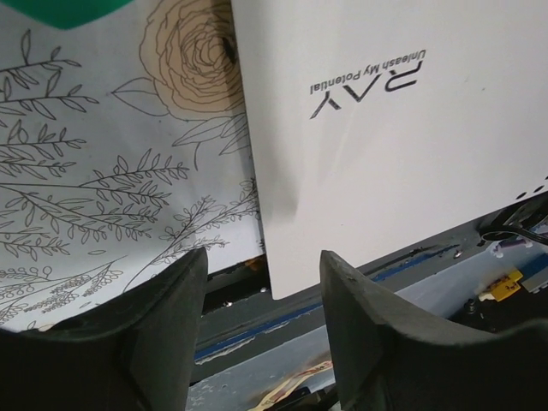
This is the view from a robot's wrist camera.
The camera is separated from the surface at (245, 169) by 13.6 cm.
The camera is separated from the surface at (342, 337) by 10.0 cm.
The camera is separated from the surface at (411, 327) by 7.0 cm.
